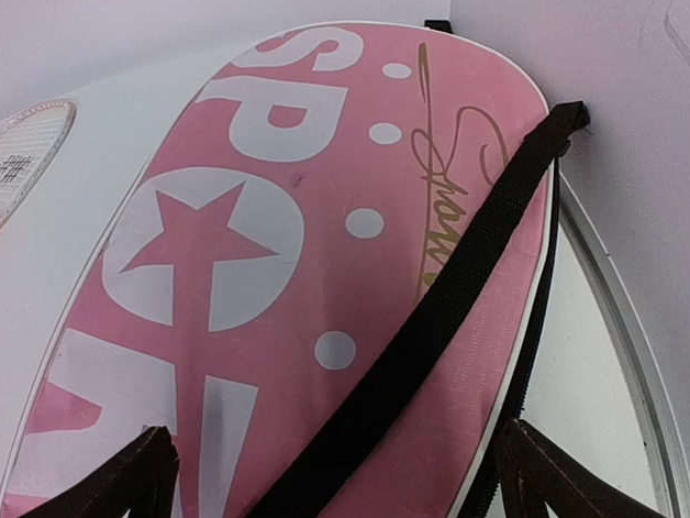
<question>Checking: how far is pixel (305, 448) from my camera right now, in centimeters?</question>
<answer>~11.9 cm</answer>
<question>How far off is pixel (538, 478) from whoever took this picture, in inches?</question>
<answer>~2.8 in</answer>
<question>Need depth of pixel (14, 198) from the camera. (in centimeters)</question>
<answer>~21.8 cm</answer>
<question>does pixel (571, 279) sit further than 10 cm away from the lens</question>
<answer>Yes</answer>
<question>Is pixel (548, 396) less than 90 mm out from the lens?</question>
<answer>No</answer>
